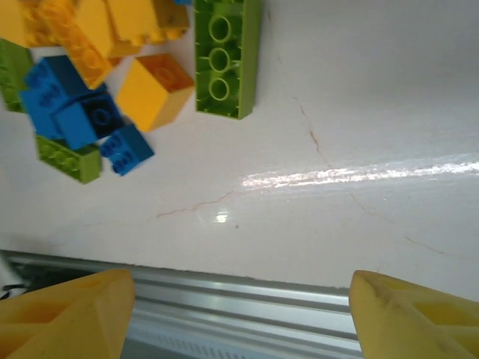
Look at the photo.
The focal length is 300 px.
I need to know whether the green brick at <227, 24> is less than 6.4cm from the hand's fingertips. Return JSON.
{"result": false}
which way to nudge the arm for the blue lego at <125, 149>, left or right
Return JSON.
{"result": "left"}
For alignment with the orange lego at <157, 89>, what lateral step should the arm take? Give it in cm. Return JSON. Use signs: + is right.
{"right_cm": -5.2}
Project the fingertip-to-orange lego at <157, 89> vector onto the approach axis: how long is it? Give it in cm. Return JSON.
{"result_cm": 11.8}
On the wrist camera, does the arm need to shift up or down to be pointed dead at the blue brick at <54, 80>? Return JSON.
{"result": "up"}
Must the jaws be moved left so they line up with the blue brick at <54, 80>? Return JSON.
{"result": true}
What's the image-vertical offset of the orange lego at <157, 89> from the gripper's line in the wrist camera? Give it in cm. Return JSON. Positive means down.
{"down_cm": -4.0}
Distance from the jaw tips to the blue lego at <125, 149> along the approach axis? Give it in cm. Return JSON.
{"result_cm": 15.1}
